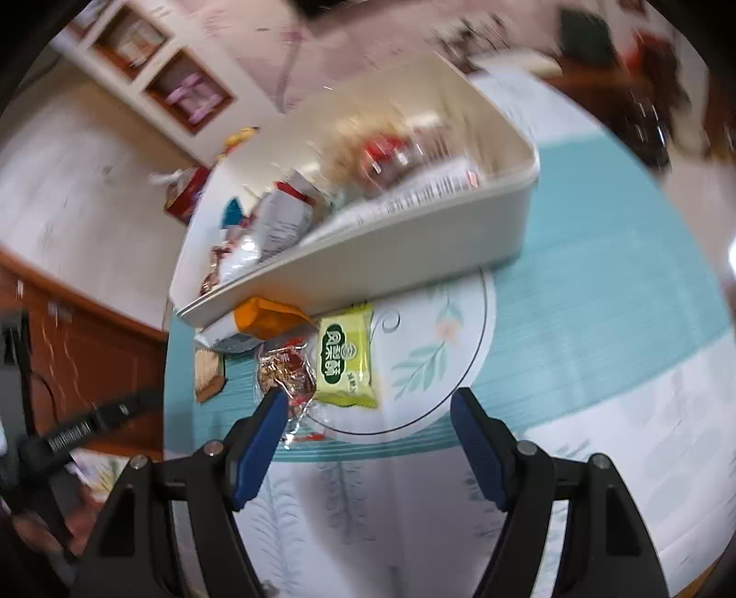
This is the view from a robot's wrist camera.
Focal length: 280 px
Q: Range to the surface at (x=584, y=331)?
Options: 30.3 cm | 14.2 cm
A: 14.2 cm
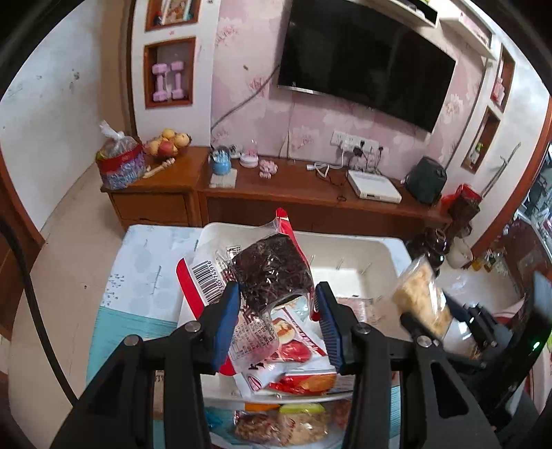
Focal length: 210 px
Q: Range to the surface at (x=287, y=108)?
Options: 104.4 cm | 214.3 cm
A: 104.4 cm
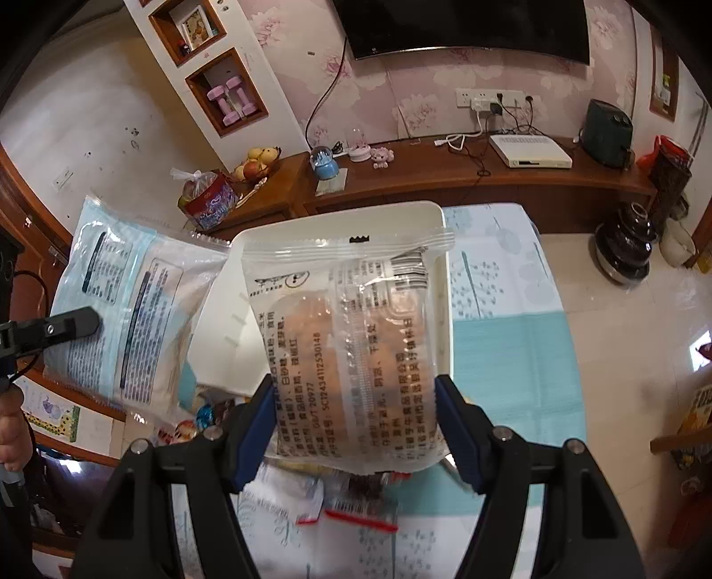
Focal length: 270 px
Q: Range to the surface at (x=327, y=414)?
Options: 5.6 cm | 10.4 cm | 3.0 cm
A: 10.4 cm
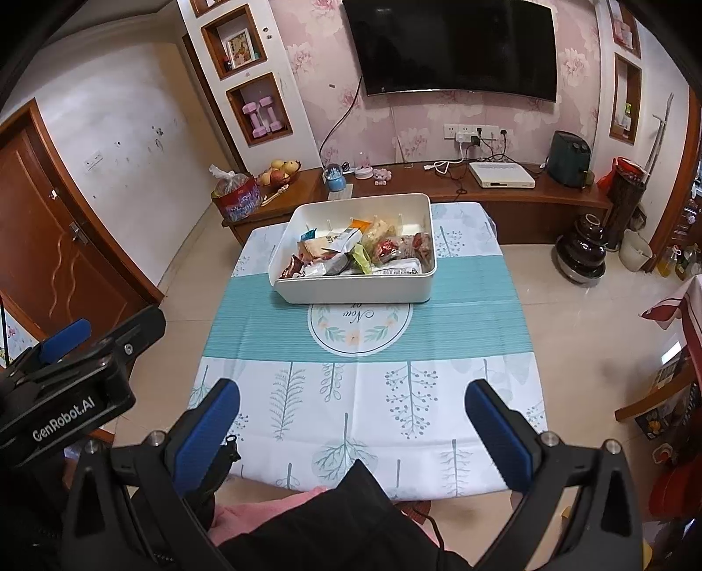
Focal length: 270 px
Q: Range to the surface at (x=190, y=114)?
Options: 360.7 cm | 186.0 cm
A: 186.0 cm
